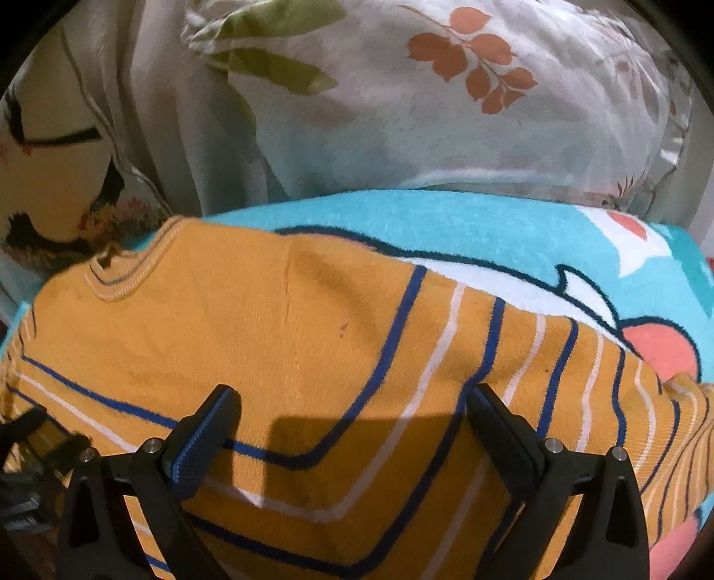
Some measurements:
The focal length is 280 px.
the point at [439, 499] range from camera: 0.080 metres
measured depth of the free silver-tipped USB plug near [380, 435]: no free silver-tipped USB plug in this image
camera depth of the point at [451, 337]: 0.109 metres
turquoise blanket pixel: [446, 223]
